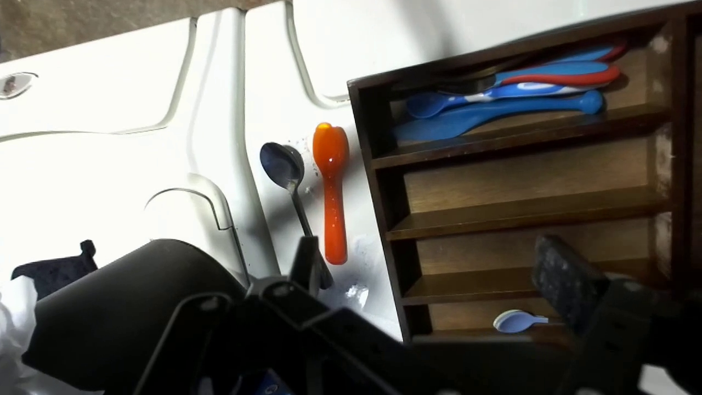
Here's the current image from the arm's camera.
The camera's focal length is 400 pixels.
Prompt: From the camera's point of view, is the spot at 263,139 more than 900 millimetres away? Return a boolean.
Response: false

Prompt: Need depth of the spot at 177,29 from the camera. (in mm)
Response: Looks like 479 millimetres.

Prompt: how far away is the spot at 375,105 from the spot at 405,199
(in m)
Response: roughly 0.099 metres

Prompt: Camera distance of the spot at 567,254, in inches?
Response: That's 5.4 inches.

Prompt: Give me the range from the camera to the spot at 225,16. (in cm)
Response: The spot at 225,16 sits about 46.4 centimetres away.

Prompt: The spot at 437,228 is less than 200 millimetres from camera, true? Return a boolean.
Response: false

